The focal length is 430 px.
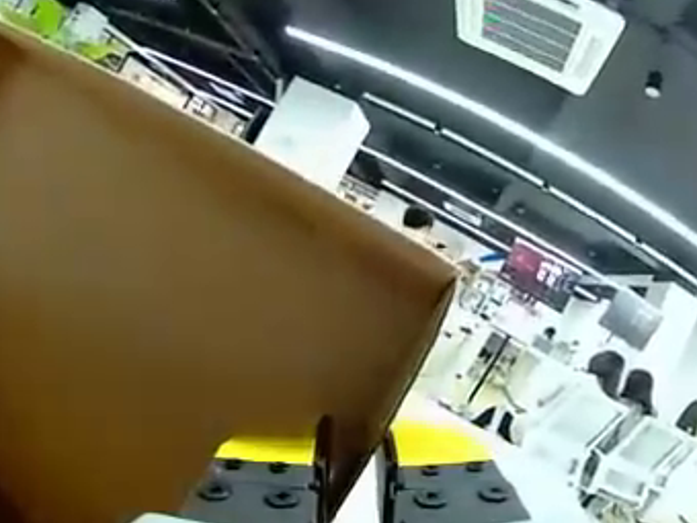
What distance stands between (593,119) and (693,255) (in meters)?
2.13

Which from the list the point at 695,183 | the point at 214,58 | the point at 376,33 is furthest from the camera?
the point at 214,58

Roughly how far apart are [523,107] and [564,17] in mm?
1412

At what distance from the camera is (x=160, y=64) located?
16.045 feet

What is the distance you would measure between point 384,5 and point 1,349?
10.838ft

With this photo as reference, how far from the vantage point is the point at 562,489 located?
2.328ft

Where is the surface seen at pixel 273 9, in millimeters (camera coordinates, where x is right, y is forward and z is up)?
(-706, 3579, 2392)

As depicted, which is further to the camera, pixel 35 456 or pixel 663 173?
pixel 663 173

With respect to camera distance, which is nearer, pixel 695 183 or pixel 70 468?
pixel 70 468

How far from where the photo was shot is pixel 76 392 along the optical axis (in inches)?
5.37

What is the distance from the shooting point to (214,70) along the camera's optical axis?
16.089 ft

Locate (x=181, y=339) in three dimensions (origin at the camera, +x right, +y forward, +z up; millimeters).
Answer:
(-53, 129, -26)

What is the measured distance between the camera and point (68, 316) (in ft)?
0.45

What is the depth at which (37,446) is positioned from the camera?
139 millimetres

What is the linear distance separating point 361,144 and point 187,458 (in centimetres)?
526.3

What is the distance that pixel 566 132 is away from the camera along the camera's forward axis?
313.3cm

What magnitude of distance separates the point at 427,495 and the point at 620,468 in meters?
2.67

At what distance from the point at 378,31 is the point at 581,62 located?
1776mm

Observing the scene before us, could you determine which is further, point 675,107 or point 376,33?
point 376,33

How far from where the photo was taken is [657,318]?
2631mm

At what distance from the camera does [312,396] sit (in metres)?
0.12

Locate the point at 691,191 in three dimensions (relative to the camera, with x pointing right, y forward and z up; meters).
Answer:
(2.774, 2.644, 0.483)

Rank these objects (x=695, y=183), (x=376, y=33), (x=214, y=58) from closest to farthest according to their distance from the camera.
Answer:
(x=695, y=183) < (x=376, y=33) < (x=214, y=58)
